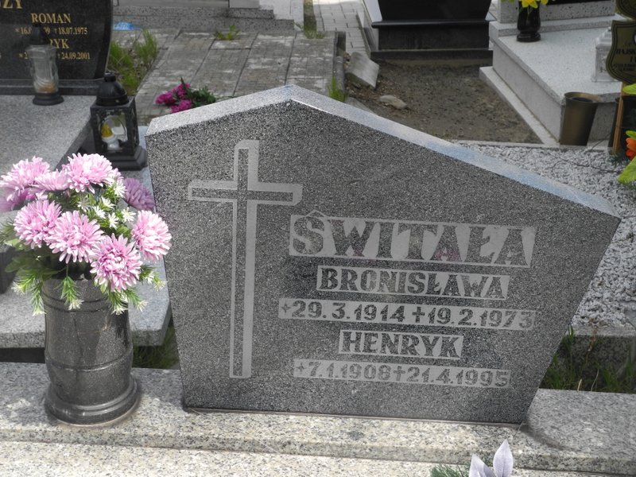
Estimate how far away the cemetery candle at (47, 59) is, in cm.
374.6
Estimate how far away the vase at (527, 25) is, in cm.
615.5
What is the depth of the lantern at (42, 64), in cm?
374.6
